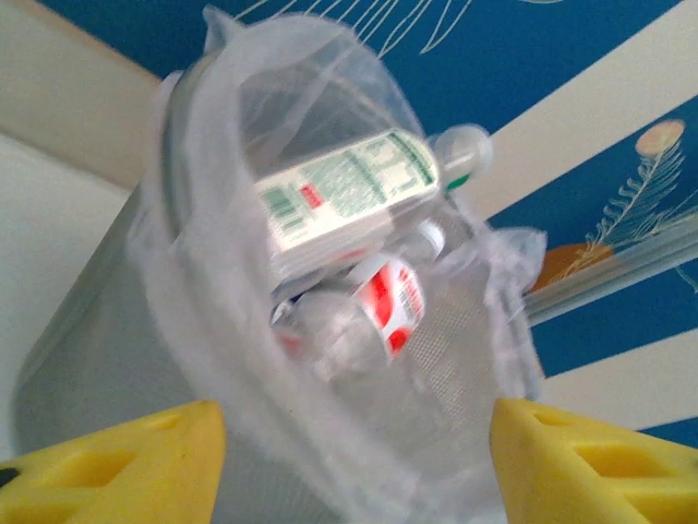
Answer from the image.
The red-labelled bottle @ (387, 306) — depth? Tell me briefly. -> Measured from the camera, the red-labelled bottle @ (387, 306) is 25.2 cm away.
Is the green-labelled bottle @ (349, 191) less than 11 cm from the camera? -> no
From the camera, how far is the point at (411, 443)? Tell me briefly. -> The distance between the lens and the point at (411, 443) is 26.5 cm.
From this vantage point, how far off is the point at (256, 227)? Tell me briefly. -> The point at (256, 227) lies at roughly 14.4 cm from the camera.
